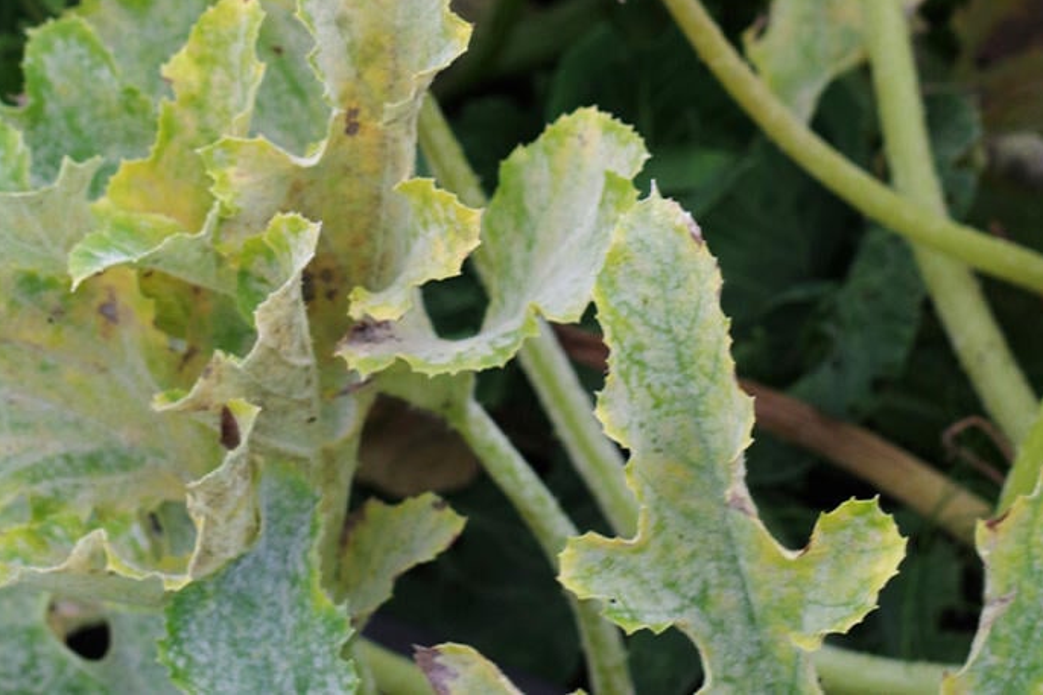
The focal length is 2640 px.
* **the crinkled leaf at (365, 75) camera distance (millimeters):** 744
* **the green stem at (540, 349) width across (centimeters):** 1.3
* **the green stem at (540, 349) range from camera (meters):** 0.811
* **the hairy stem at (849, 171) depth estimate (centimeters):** 87.0
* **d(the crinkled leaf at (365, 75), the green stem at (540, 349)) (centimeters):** 11.7
